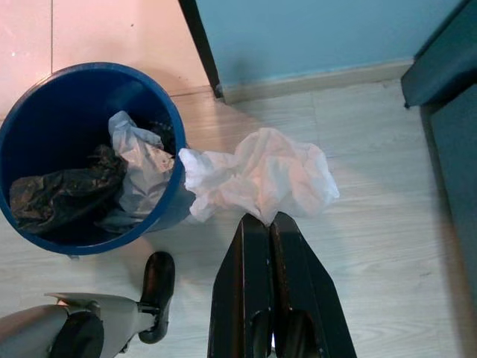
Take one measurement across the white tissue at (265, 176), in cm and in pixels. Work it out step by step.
Real size ≈ 5.0 cm
Endpoints: (192, 191), (327, 164)
Size in pixels = √((327 - 192)² + (191 - 164)²) = 138 px
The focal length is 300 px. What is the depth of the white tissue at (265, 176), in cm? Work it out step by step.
Depth = focal length · real size / size in pixels = 300 · 5.0 / 138 = 10.9 cm
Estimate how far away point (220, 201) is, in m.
0.10
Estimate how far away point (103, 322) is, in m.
0.37
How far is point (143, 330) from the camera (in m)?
0.55
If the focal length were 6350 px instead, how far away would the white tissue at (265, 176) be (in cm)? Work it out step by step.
Depth = focal length · real size / size in pixels = 6350 · 5.0 / 138 = 230.1 cm
